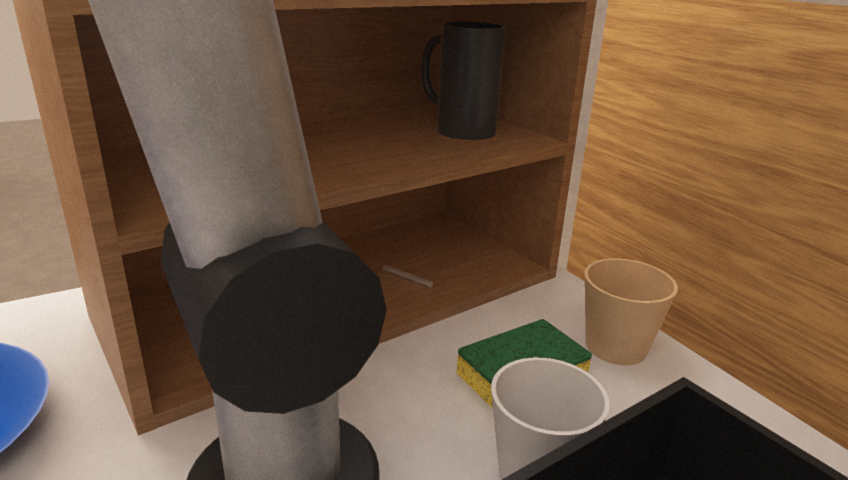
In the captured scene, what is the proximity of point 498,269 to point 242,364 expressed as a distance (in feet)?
1.494

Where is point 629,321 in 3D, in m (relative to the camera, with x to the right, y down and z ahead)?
(0.184, 0.073, 0.546)

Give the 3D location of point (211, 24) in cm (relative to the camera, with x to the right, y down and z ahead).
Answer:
(-8.4, -8.5, 24.0)

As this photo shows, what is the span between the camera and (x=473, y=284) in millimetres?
678

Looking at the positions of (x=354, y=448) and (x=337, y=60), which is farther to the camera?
(x=337, y=60)

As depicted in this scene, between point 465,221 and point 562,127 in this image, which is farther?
point 465,221

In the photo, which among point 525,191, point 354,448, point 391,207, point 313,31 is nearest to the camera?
point 354,448

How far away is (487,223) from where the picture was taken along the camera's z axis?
78.7cm

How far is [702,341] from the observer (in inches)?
33.77

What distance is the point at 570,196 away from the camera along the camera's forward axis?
3.293 metres

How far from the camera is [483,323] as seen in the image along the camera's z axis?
24.90 inches

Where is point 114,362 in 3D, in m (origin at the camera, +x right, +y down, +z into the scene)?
(-0.251, 0.099, 0.493)

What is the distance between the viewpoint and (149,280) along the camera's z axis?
64.2 cm

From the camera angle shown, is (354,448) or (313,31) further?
(313,31)

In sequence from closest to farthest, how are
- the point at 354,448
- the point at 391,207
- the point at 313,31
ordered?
the point at 354,448 < the point at 313,31 < the point at 391,207

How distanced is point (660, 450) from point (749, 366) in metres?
0.447

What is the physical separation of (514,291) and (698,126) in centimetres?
34.8

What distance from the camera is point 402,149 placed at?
60.6 cm

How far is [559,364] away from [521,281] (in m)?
0.245

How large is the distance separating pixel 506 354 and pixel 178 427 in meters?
0.277

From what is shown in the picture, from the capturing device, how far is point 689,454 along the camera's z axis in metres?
0.430

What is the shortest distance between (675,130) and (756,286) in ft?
0.756

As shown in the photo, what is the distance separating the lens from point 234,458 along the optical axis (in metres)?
0.356
